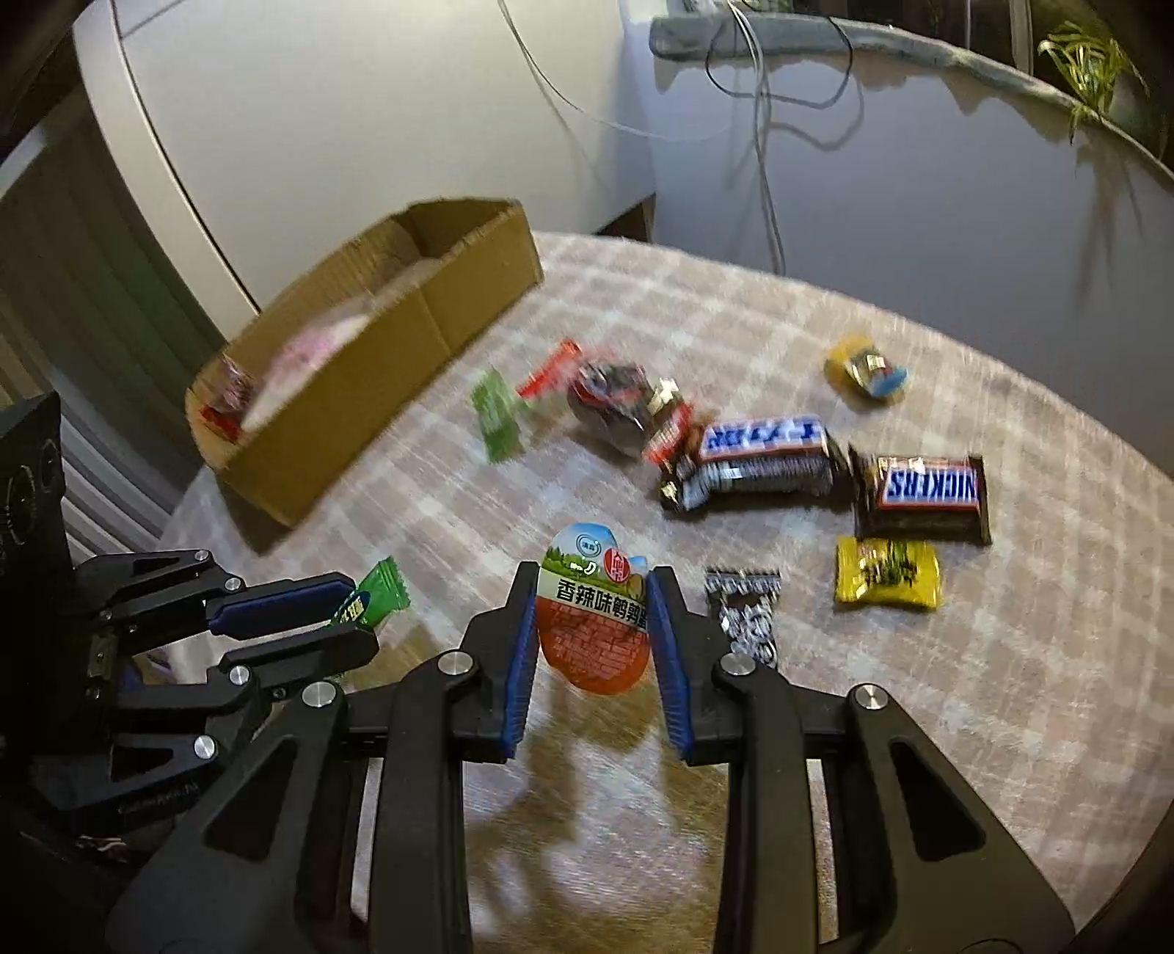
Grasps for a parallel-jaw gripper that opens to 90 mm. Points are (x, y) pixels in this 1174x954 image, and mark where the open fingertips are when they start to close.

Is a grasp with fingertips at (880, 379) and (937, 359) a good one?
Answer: No

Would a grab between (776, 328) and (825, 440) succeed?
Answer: No

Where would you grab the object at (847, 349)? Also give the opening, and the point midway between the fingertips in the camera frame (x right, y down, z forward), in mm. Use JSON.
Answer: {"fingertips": [[810, 357], [919, 400]], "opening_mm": 63, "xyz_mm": [141, -44, 198]}

